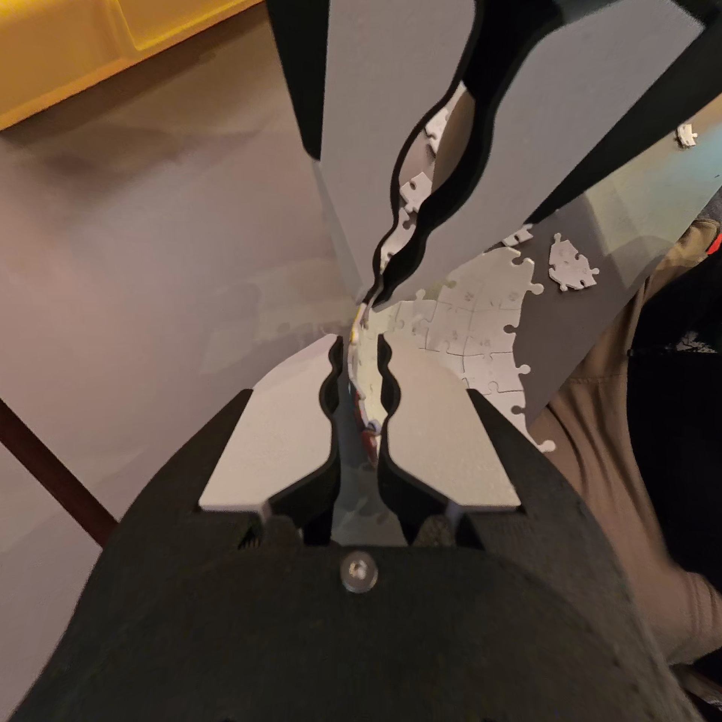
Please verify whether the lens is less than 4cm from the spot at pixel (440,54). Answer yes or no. no
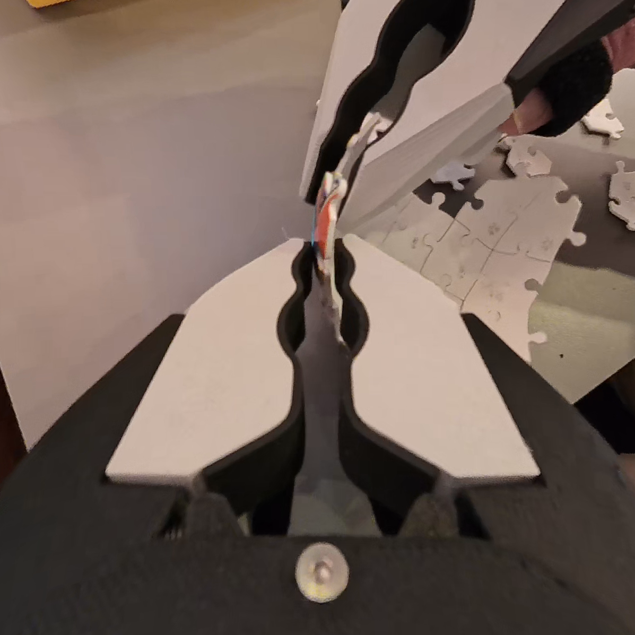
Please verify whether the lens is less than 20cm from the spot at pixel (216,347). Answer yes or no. yes
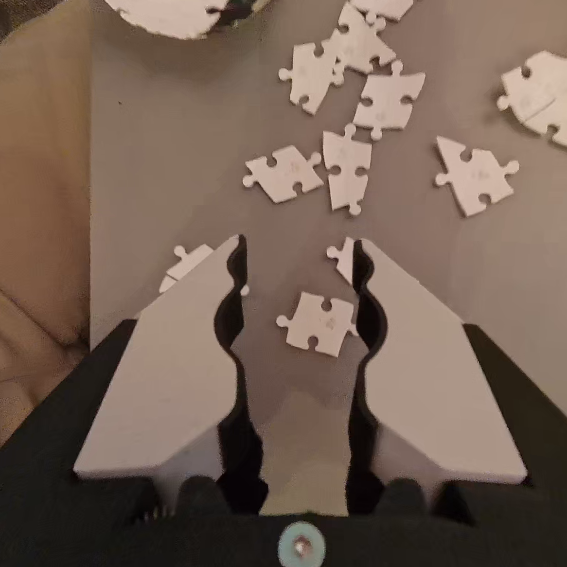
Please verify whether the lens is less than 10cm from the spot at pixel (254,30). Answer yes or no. no
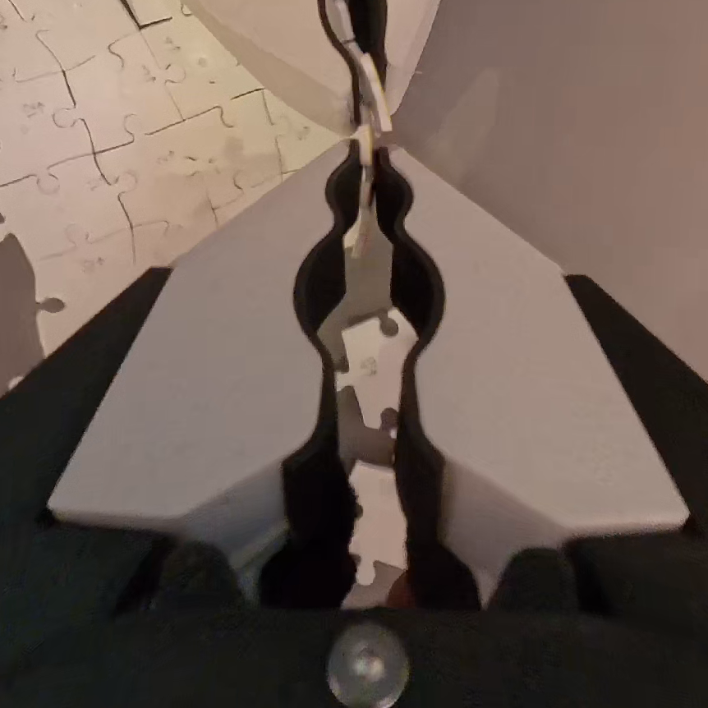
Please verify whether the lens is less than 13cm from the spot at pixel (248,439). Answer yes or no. yes
